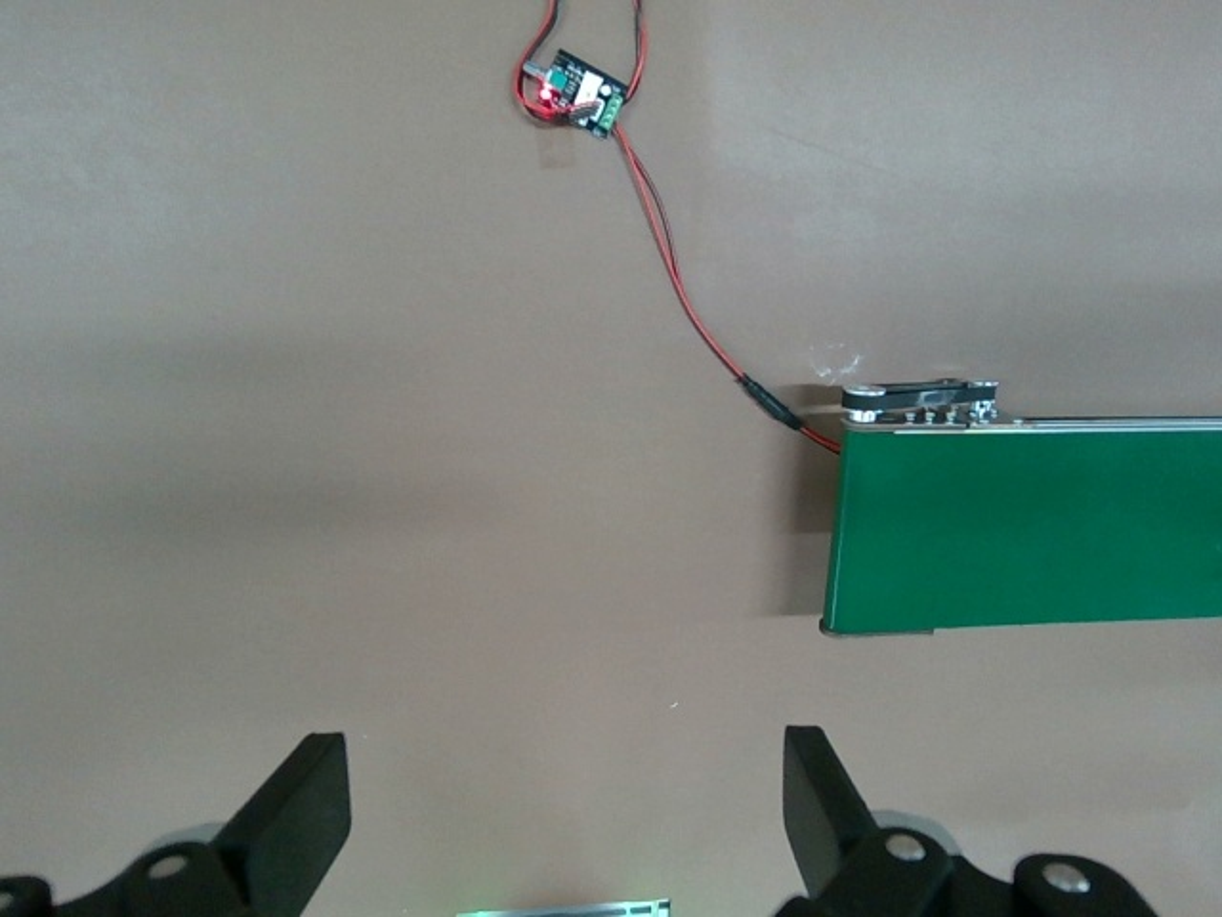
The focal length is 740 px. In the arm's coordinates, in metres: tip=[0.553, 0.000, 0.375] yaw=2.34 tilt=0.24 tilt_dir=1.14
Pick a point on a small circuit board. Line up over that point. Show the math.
Small circuit board: at (575, 85)
Spot straight below the gripper: (553, 391)
Error right in the picture ≈ 0.023 m
Error up in the picture ≈ 0.198 m
Picture right, in the arm's axes = (cos(yaw), sin(yaw)) = (cos(2.34), sin(2.34)) = (-0.696, 0.718)
Picture up, in the arm's axes = (-sin(yaw), cos(yaw)) = (-0.718, -0.696)
Move = error right × picture right + error up × picture up = 0.023 × (-0.696, 0.718) + 0.198 × (-0.718, -0.696) = (-0.158, -0.121) m
New position = tip + move = (0.553, 0.000) + (-0.158, -0.121) = (0.395, -0.121) m
Distance to move = √((-0.158)² + (-0.121)²) = 0.199 m
Already lined up (within 0.02 m)? 0.199 ≥ 0.02, so no
